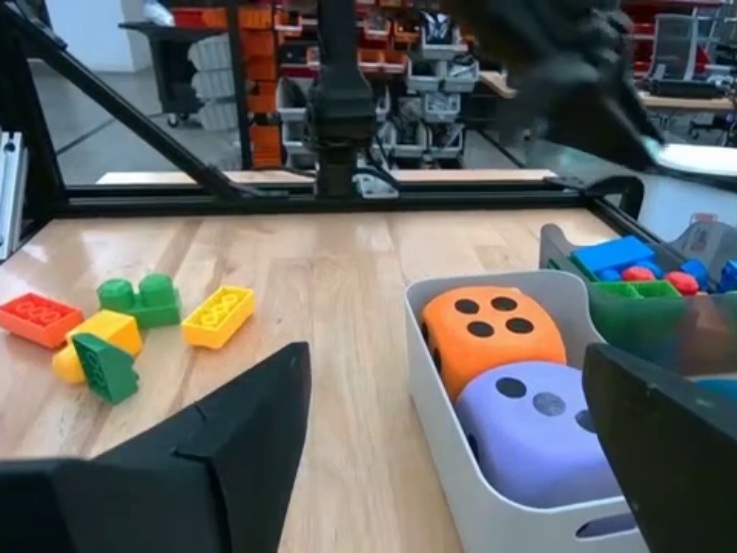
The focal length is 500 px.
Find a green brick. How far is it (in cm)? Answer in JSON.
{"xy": [105, 360], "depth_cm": 33.8}
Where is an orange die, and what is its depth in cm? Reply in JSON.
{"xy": [487, 327], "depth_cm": 30.7}
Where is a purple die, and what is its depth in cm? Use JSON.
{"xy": [521, 409], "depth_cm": 24.7}
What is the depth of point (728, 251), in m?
0.47
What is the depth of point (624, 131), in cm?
32.3
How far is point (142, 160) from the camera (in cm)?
306.7
